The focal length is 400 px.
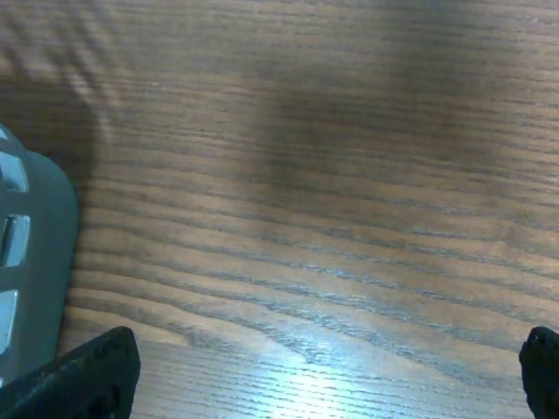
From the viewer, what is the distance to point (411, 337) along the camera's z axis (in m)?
0.19

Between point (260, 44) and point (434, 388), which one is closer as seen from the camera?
point (434, 388)

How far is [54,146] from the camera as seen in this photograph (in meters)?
0.23

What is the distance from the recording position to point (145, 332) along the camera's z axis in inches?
8.43

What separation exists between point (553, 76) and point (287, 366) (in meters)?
0.20

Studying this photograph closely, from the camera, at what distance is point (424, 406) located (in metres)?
0.18

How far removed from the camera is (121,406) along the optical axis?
9.6 centimetres

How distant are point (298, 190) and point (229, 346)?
0.09m

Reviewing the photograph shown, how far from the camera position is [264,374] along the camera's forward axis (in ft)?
0.66

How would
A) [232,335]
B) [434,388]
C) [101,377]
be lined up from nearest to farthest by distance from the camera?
[101,377]
[434,388]
[232,335]

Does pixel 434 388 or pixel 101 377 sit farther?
pixel 434 388

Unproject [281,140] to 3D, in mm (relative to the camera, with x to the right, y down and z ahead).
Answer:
(2, -36, 207)

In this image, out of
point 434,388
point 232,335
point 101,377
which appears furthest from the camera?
point 232,335

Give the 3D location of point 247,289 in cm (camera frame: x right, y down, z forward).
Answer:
(-1.6, 4.1, 20.5)

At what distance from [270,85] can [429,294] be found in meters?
0.13

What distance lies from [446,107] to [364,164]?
5.0 centimetres

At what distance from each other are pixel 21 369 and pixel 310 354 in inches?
5.15

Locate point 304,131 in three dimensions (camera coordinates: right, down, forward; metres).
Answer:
(0.013, -0.040, 0.205)

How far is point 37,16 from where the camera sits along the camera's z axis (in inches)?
9.54

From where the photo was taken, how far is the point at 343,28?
20.5 cm

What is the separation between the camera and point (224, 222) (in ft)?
0.69

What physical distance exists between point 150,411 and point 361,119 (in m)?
0.18
